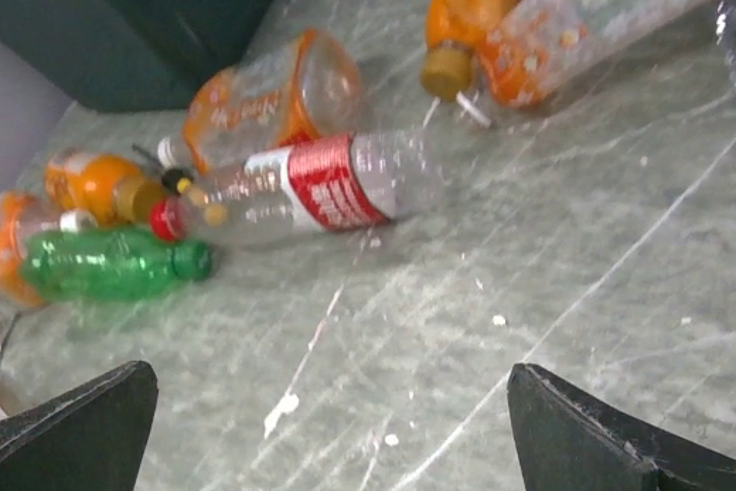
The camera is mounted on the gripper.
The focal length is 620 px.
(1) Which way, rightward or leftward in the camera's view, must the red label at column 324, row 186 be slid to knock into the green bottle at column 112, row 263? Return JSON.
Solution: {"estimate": "leftward"}
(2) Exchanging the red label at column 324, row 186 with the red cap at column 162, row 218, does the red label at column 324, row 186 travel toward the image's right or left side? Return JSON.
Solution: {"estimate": "left"}
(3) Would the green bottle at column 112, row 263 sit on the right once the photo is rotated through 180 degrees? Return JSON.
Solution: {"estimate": "yes"}
